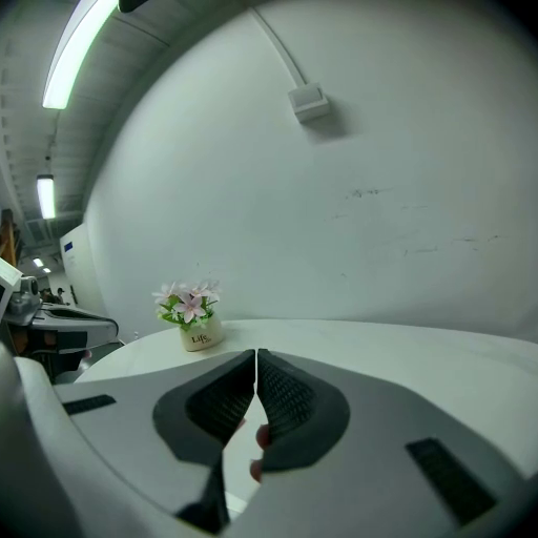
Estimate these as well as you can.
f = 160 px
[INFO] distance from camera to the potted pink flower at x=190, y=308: 34 centimeters
